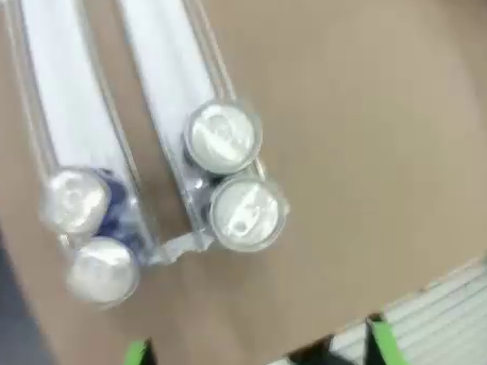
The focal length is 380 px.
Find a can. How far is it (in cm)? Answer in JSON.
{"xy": [223, 134], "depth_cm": 25.8}
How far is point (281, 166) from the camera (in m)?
0.421
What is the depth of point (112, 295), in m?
0.258
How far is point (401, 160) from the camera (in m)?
0.451
